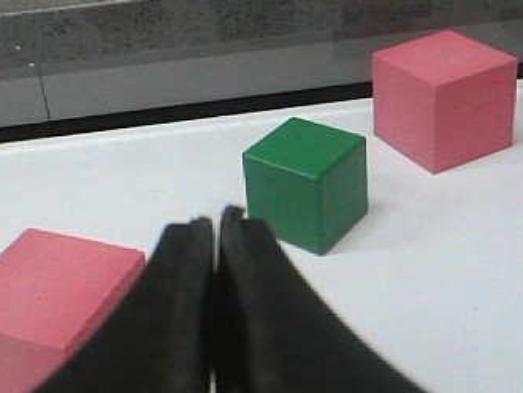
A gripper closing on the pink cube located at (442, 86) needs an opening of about 0.082 m.
